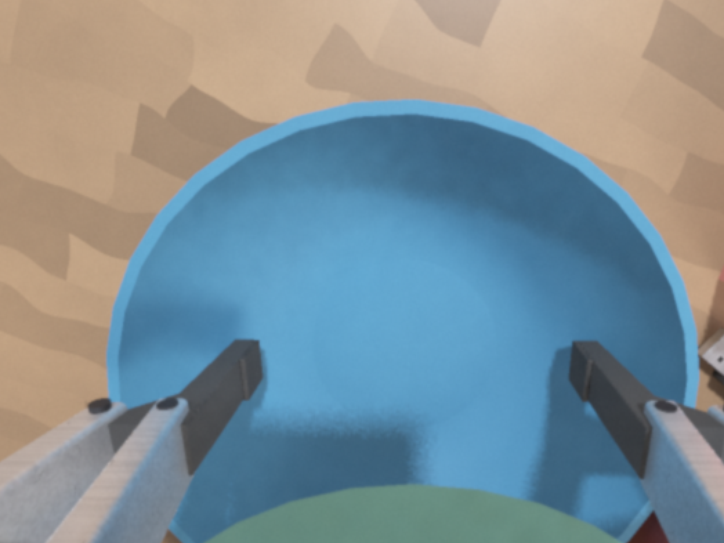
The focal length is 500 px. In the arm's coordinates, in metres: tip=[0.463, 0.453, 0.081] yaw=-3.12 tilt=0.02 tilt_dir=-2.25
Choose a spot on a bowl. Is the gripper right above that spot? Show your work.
Bowl: at (404, 312)
Where the gripper would land: (414, 337)
Offset right in the image ≈ -0.004 m
Offset up in the image ≈ 0.009 m
Image right, in the arm's axes = (cos(yaw), sin(yaw)) = (cos(-3.12), sin(-3.12)) = (-1.000, -0.022)
Image up, in the arm's axes = (-sin(yaw), cos(yaw)) = (0.022, -1.000)
Move = offset right * image right + offset up * image up = -0.004 * (-1.000, -0.022) + 0.009 * (0.022, -1.000) = (0.004, -0.009) m
New position = tip + move = (0.463, 0.453) + (0.004, -0.009) = (0.467, 0.444) m
Distance to move = sqrt(0.004^2 + (-0.009)^2) = 0.010 m
Lined up (within 0.02 m)? 0.010 < 0.02, so yes
